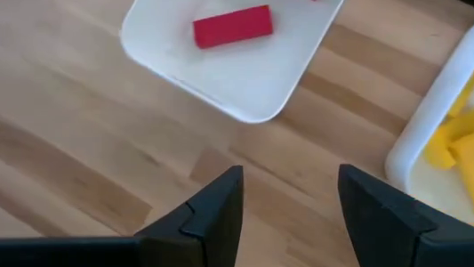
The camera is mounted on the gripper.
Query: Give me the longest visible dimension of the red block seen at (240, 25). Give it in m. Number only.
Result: 0.075
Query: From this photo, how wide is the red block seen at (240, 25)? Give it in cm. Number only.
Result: 2.6
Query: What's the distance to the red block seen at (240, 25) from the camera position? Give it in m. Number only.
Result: 0.278
